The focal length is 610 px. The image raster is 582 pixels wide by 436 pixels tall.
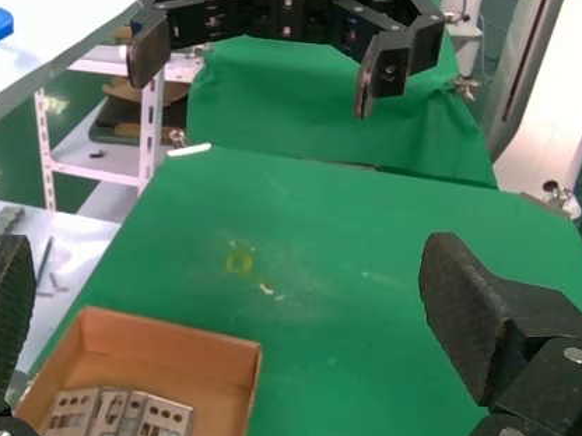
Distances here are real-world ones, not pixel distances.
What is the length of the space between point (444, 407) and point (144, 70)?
1.530 ft

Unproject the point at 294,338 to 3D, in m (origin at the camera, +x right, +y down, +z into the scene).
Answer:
(0.001, 0.127, 0.651)

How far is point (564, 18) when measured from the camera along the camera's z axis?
1790 millimetres

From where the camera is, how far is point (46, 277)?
83.8 cm

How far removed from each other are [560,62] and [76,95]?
1890mm

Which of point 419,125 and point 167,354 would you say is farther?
point 419,125

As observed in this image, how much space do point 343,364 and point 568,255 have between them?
391 mm

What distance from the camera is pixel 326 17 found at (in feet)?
1.057

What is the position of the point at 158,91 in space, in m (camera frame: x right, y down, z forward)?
(-0.191, -0.183, 0.860)

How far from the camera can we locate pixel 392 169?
1501mm

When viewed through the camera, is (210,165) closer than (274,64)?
Yes

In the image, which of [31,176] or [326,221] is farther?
[31,176]

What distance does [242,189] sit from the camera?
87.7 cm

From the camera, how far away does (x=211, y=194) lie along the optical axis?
2.809ft

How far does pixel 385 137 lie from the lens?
57.65 inches

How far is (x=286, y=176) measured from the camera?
36.37 inches

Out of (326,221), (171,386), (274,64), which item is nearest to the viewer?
(171,386)

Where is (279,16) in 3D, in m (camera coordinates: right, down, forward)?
(-0.007, -0.107, 0.324)

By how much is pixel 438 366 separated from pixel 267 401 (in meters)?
0.186

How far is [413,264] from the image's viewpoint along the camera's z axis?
2.596 feet

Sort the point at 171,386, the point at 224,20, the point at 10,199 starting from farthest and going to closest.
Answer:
the point at 10,199
the point at 171,386
the point at 224,20

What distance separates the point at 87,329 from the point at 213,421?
0.498ft

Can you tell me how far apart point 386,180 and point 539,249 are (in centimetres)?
22.5
